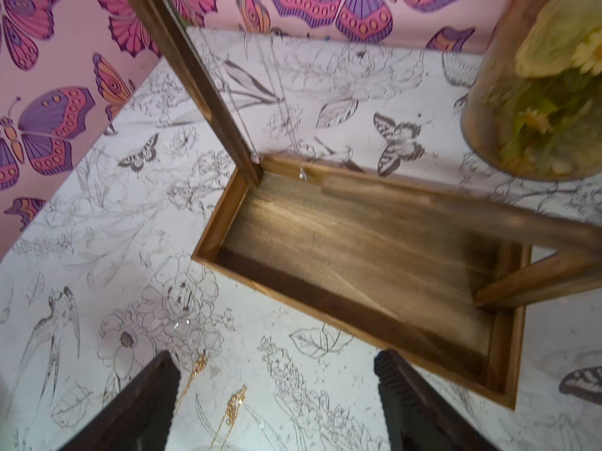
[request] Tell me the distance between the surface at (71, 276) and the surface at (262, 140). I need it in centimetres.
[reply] 34.8 centimeters
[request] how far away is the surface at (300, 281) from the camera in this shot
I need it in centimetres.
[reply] 28.5 centimeters
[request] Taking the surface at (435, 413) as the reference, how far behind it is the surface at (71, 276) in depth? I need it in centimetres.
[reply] 28.1 centimeters
